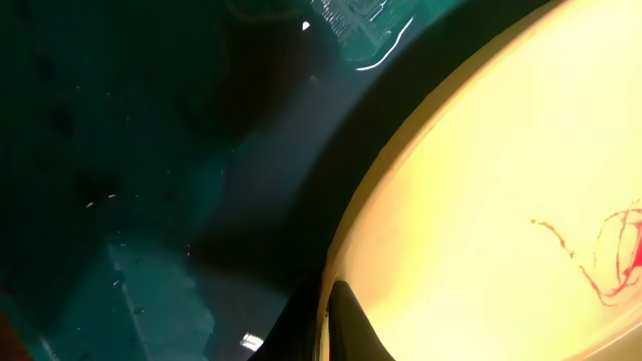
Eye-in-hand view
At what distance from the camera does pixel <427, 192> appear? Report lengths in inches. Reply in plain English. Around 3.4 inches.
Give me the depth of pixel <229, 122>. Report lengths in inches. Reply in plain English. Close to 2.7 inches.
How far off is pixel <552, 332> from whoever took this picture? Report lengths in inches. Reply in plain English. Looks like 5.2 inches.
Pixel <269, 37> is how far from the camera? Report lengths in inches. Reply in plain English. Approximately 2.5 inches.
What's the length of the vector from pixel <183, 199> to pixel <552, 332>? Report lengths in inches. Reply in plain English. Straight line: 5.9 inches.
Camera distance of pixel <183, 199>? Report lengths in inches. Reply in plain English. It's 2.9 inches away.
depth from camera for pixel <81, 298>
Report lengths in inches. Reply in plain English. Pixel <81, 298> sits about 3.1 inches away.
